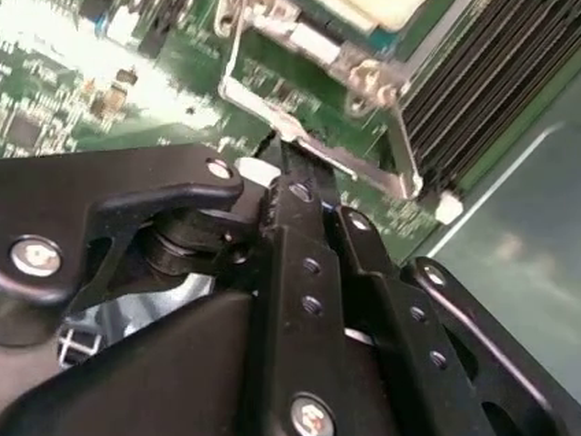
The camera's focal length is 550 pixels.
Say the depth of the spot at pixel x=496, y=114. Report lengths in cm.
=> Somewhere near 20.7 cm.
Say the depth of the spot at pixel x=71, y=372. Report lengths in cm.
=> Somewhere near 6.2 cm.
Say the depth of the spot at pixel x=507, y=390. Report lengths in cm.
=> Somewhere near 10.3 cm.
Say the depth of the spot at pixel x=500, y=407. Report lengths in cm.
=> Somewhere near 10.3 cm.
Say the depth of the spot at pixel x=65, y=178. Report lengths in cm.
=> Somewhere near 8.4 cm.
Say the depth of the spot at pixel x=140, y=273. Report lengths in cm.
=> Somewhere near 10.5 cm.
